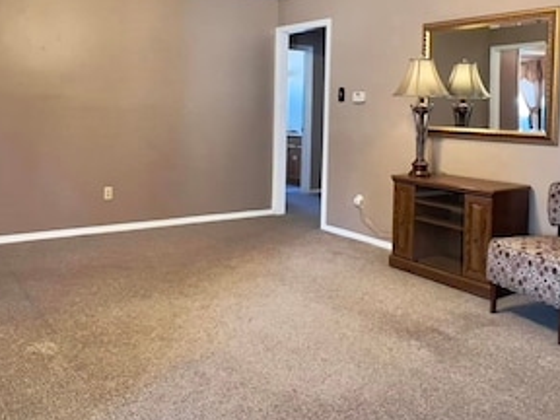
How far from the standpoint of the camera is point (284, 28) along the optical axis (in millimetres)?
6188

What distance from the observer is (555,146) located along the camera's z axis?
3.82m

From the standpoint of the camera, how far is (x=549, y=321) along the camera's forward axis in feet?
11.5

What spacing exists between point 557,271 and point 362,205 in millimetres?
2430

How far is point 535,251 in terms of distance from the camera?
3295 millimetres

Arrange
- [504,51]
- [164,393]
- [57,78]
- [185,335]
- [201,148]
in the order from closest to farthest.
[164,393]
[185,335]
[504,51]
[57,78]
[201,148]

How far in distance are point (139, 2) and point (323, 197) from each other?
2.62m

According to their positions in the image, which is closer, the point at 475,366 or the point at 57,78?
the point at 475,366

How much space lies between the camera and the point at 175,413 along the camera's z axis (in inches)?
97.4

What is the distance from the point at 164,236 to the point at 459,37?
3.12 m

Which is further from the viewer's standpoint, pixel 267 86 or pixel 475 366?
pixel 267 86

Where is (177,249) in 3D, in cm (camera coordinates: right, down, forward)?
(-85, 31, 499)

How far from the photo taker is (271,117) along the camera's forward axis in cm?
645

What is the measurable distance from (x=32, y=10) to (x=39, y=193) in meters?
1.59

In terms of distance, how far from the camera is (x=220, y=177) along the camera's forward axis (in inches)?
246

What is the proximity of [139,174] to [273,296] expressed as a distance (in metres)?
2.42

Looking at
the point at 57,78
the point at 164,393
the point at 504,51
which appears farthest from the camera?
the point at 57,78

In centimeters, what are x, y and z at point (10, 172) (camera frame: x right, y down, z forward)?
(-230, -35, 503)

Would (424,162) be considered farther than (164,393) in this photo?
Yes

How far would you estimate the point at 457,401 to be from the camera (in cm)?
259

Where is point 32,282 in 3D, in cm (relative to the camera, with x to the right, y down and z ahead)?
(-166, 46, 406)

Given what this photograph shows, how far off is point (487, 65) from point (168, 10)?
10.3 feet

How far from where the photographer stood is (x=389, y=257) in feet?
15.4
